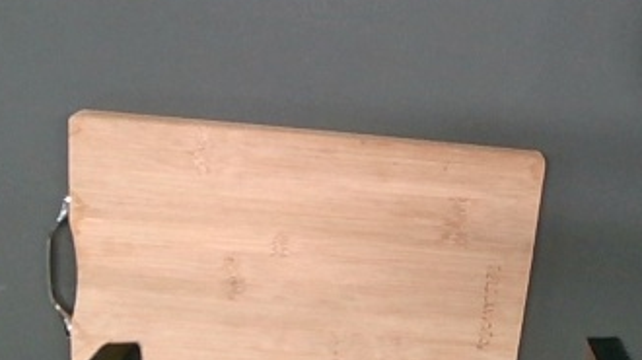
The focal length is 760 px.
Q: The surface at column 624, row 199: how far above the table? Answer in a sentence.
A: It's 0.0 cm up.
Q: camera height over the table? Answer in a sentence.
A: It's 51.9 cm up.
